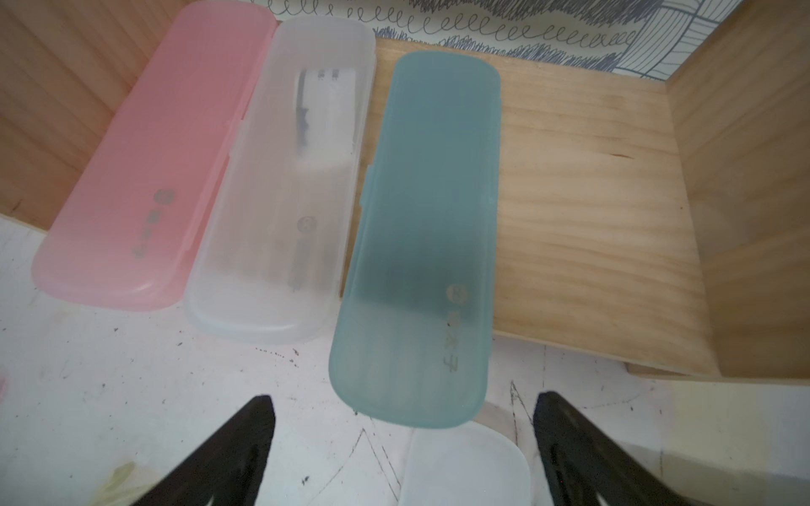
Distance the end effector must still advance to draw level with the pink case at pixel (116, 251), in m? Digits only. 0.06
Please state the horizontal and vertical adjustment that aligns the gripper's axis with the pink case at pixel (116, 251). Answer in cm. left: 15 and up: 2
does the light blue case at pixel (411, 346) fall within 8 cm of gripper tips Yes.
